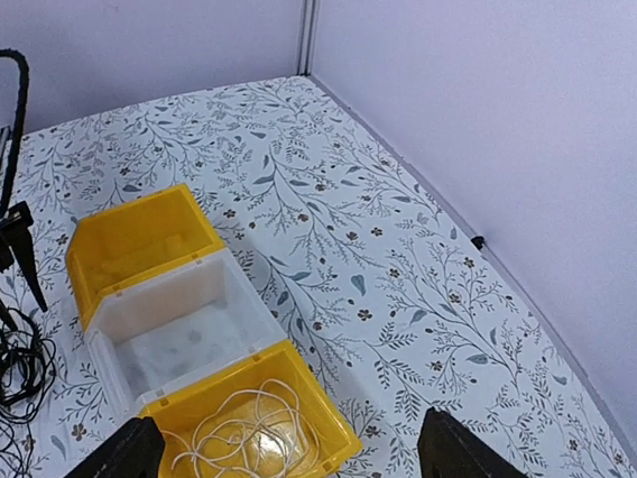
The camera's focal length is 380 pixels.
Input: How far in front of the end effector tip, along its axis, is the translucent white plastic bin at pixel (173, 329) (cm)?
Output: 27.0 centimeters.
Input: Is the yellow plastic bin at pixel (140, 239) beyond where the jaws end up after a 83 centimeters advance along their pointing direction?
Output: No.
Input: Must the jaws be moved left so they line up with the yellow plastic bin at pixel (140, 239)?
Output: Yes.
